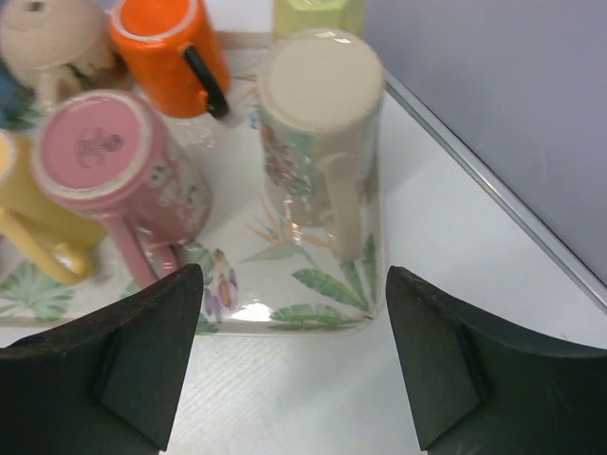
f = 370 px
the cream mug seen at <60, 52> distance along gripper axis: 23.3 cm
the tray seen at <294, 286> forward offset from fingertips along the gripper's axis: 8.2 cm
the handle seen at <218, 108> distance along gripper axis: 21.4 cm
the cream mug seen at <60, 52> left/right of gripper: left
